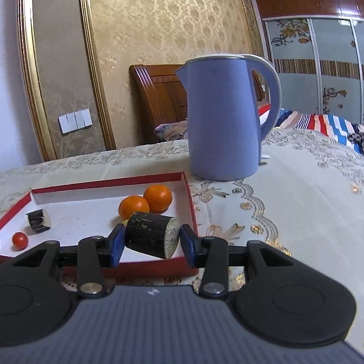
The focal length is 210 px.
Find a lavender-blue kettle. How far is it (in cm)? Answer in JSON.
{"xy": [223, 118], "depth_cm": 34.5}
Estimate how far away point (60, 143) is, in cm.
99.8
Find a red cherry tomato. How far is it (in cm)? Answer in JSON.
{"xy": [19, 240], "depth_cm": 26.3}
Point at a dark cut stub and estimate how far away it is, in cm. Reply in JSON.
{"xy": [150, 234], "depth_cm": 12.4}
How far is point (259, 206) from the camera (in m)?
0.284
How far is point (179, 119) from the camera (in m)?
1.348
